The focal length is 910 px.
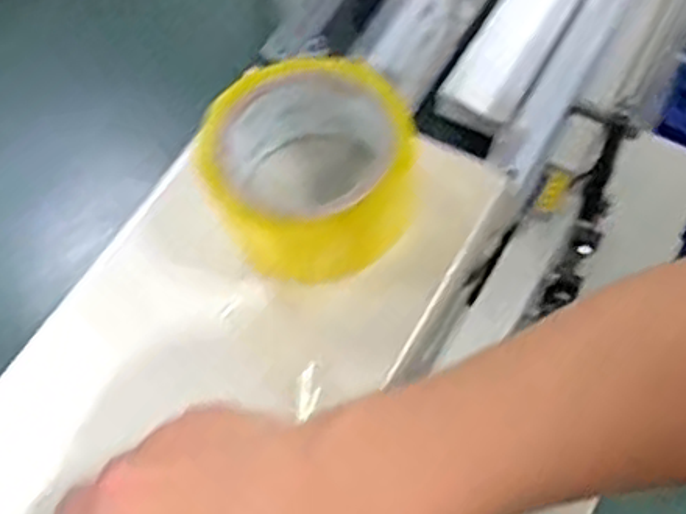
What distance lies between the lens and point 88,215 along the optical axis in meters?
2.526

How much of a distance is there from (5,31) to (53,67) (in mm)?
132

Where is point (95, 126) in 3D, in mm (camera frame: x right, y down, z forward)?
(-620, -329, 2345)

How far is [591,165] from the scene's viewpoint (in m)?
0.652

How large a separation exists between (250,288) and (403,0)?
326mm

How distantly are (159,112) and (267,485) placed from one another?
2.054 m

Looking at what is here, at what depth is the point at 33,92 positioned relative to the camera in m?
2.262

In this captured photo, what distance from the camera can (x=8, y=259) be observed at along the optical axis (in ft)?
7.647

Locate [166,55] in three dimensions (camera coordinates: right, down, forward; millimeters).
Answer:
(-410, -470, 2144)

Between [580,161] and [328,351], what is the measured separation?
297 mm

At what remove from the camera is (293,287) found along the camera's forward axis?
44.9 centimetres

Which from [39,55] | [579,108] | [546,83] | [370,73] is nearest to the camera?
[370,73]

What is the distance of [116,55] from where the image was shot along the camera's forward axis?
2.226 metres

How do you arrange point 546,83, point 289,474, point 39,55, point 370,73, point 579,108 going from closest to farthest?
point 289,474
point 370,73
point 579,108
point 546,83
point 39,55

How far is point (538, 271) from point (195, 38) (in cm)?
159.8

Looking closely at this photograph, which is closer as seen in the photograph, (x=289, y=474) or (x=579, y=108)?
(x=289, y=474)

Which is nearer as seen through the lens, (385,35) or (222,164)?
(222,164)

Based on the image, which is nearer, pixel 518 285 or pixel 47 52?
pixel 518 285

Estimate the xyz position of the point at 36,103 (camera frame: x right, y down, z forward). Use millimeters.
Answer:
(-744, -375, 2275)

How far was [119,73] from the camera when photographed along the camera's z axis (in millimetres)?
2227

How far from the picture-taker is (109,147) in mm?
2390

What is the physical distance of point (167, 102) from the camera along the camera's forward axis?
223.5 centimetres

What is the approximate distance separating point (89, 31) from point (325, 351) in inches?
76.66
